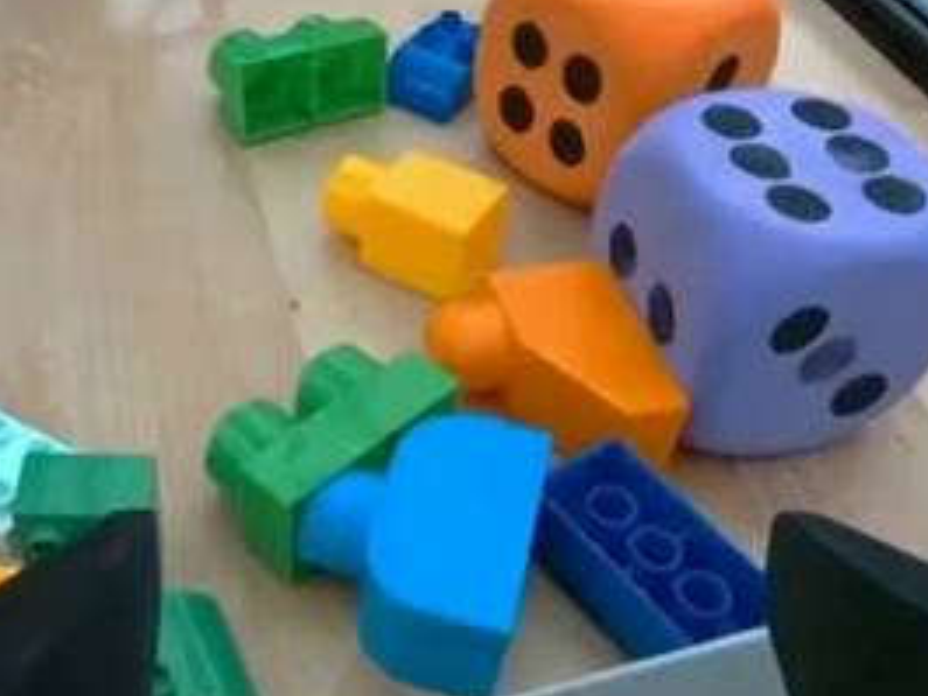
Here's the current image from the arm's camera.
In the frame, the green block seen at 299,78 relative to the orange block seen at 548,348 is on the left.
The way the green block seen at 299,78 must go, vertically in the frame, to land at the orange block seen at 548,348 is down.
